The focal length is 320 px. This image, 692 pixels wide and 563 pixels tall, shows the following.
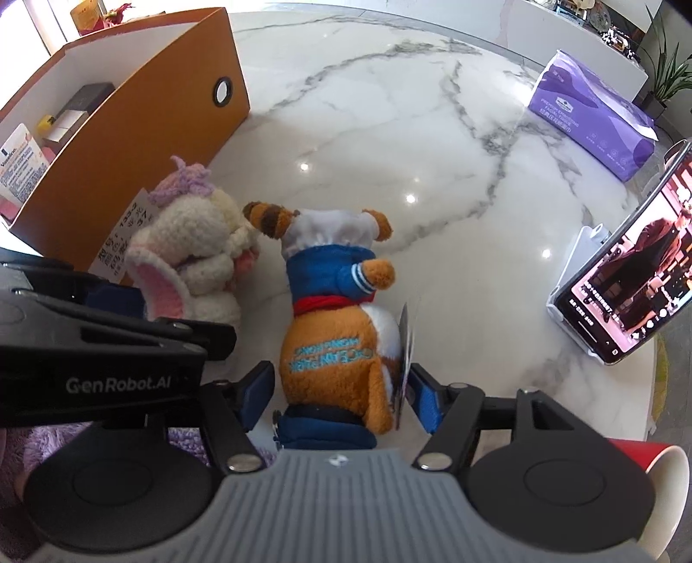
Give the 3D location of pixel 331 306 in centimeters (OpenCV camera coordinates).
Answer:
(-0.9, 0.3, 13.2)

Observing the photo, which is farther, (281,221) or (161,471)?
(281,221)

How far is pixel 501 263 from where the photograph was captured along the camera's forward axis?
0.634ft

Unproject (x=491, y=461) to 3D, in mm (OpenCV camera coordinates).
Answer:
(29, 33, 56)

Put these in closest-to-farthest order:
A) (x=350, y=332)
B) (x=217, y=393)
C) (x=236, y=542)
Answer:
(x=236, y=542), (x=217, y=393), (x=350, y=332)

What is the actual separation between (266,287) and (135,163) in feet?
0.376

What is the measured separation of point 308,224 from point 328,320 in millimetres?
45

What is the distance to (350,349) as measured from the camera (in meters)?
0.123

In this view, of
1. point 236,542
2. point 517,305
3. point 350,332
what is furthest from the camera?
point 517,305

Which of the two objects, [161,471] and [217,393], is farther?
[217,393]

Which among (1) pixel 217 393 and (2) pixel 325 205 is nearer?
(1) pixel 217 393

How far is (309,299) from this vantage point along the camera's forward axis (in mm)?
135

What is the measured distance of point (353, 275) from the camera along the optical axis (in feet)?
0.432

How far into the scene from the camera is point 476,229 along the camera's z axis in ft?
0.660

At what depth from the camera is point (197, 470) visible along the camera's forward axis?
0.169ft

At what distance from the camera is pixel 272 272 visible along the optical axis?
0.191 m

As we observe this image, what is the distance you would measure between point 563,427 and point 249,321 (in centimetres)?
16.5

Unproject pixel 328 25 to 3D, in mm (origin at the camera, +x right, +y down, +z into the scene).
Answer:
(-29, -337, 286)

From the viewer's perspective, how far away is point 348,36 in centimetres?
27.9

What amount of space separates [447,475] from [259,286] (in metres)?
0.160

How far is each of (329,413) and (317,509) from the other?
65 millimetres

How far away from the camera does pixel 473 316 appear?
0.182m

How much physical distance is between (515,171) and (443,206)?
0.080 meters
